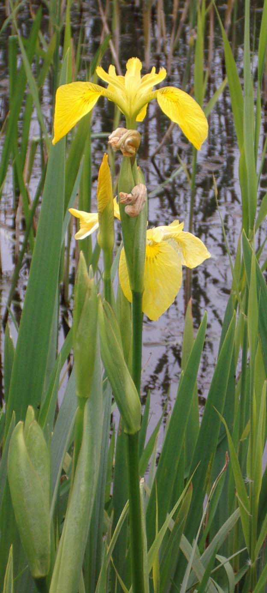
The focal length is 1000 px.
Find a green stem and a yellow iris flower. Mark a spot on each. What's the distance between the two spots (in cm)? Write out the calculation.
Green stem: pixel (137, 339), depth ≈ 59.1 cm
Yellow iris flower: pixel (129, 101), depth ≈ 63.5 cm
Difference across the image ≈ 14.8 cm
Depth difference = 63.5 − 59.1 = 4.4 cm
Straight-line distance = √(difference across the image² + depth difference²) = √(14.8² + 4.4²) = 15.4 cm
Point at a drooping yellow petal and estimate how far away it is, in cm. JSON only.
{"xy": [155, 278], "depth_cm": 62.7}
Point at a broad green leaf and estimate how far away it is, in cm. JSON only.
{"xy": [38, 290], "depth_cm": 72.2}
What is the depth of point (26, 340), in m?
0.720
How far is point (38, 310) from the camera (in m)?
0.720
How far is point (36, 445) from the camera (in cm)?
56.4
